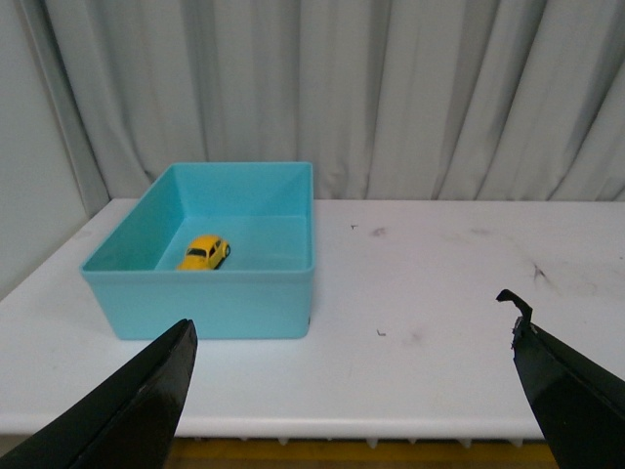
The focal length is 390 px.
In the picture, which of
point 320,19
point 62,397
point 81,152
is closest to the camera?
point 62,397

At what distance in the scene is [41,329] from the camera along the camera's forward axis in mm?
454

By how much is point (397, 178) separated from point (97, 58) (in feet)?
1.636

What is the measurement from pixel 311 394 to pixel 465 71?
0.512m

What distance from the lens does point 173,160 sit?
655mm

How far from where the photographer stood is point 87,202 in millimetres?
672

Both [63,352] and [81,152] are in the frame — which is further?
[81,152]

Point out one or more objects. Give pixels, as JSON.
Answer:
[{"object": "bin", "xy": [214, 304]}]

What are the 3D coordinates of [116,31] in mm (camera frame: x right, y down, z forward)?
(-283, -301, 558)

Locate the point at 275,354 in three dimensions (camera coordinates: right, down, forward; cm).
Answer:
(-4.0, 12.4, 42.5)

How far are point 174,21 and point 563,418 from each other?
624mm

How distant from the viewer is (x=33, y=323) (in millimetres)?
463

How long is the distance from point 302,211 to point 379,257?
0.161 m

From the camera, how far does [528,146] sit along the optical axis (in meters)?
0.647

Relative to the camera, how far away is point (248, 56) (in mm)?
571

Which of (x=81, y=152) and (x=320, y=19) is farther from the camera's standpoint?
(x=81, y=152)

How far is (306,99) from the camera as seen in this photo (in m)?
0.604

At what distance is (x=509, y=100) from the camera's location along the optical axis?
0.619 m
